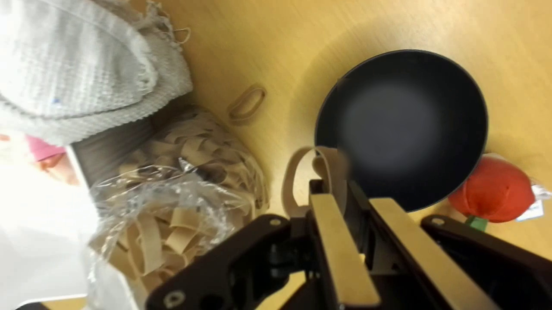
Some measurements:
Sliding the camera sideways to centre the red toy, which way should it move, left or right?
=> right
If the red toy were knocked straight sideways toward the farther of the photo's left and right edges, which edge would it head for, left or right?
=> left
